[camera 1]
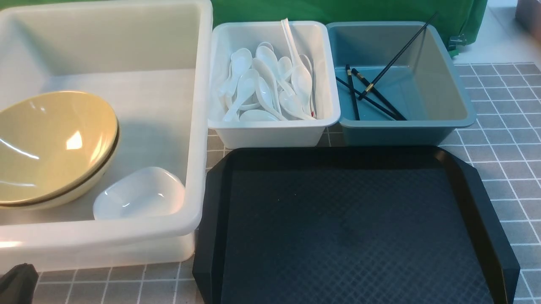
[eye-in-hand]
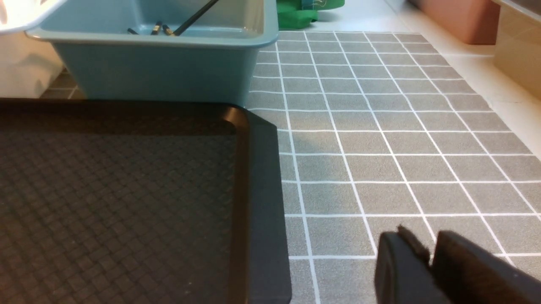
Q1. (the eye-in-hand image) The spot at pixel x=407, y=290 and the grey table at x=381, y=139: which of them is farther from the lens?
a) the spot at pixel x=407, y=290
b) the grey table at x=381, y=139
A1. b)

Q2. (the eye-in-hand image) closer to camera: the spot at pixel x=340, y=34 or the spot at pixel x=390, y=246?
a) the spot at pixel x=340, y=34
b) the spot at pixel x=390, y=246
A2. b)

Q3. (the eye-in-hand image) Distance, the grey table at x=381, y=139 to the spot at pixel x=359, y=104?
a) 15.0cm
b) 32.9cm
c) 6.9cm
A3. c)

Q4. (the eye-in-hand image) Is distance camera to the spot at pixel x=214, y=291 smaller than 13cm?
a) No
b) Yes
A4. a)

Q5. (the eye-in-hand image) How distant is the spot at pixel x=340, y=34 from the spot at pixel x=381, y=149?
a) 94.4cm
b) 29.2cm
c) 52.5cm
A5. b)

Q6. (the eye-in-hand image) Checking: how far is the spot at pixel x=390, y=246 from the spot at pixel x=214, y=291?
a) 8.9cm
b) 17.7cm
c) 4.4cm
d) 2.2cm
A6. b)

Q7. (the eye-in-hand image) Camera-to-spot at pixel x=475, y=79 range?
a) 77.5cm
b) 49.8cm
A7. b)

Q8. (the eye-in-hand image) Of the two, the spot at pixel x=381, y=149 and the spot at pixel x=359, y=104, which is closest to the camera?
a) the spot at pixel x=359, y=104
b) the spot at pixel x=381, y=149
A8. b)

